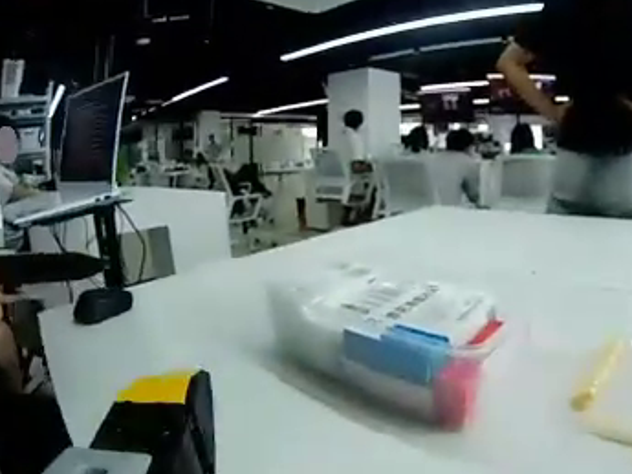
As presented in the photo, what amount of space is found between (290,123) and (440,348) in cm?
555.1

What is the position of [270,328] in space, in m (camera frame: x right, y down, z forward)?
(-0.058, 0.107, 0.452)

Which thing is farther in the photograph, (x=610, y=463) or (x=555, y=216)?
(x=555, y=216)

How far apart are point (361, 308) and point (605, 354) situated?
0.238 meters

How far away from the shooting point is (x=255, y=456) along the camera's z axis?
0.243m

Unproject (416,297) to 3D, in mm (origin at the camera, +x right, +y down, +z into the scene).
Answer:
(92, 57, 348)

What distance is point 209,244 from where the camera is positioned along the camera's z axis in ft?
7.080

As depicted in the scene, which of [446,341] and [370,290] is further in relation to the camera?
[370,290]

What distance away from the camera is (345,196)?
3.579 meters

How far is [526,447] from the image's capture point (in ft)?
0.686

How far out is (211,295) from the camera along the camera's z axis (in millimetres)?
567

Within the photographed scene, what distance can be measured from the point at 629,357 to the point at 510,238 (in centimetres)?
54.9

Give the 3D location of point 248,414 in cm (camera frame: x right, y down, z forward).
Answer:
(-6.4, 14.3, 29.3)

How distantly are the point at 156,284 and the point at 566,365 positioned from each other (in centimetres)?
60.0

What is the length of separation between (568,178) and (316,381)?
3.604 ft

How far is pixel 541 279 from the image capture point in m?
0.509

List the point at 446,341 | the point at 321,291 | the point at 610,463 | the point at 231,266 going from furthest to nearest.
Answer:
the point at 231,266 → the point at 321,291 → the point at 446,341 → the point at 610,463

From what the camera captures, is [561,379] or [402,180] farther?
[402,180]

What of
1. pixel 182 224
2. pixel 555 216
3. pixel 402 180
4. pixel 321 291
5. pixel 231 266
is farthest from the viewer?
pixel 402 180

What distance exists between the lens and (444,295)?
1.126ft

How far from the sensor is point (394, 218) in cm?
106.4

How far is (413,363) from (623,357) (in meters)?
0.192

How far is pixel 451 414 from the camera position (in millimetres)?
252
